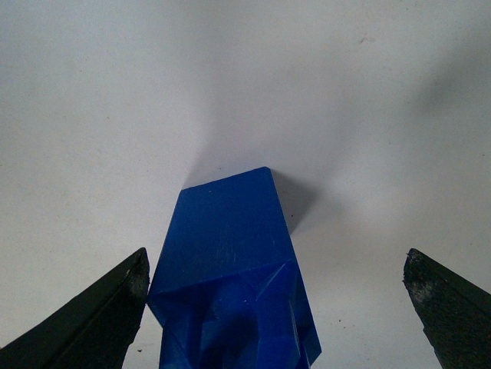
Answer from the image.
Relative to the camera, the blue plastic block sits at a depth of 3.4 inches.
